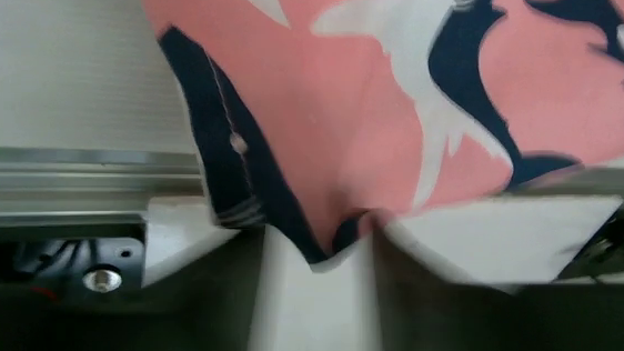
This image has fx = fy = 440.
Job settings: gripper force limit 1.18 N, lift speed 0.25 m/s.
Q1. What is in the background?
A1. There are pale grey and white surfaces, with a metallic strip or rail running across the left side.

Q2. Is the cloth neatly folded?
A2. No, it looks loose and draped, with its lower edge coming to an uneven point.

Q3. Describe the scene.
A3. A piece of pink fabric with a navy and white pattern hangs down from the top of the view, in front of pale surfaces and a metallic strip. Blurry dark shapes, likely the gripper, run along the bottom edge. A dark area with a round metallic fastener is visible at the lower left.

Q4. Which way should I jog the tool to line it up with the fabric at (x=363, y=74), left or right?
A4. Right

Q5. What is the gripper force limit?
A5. The gripper force limit is 1.18 N.

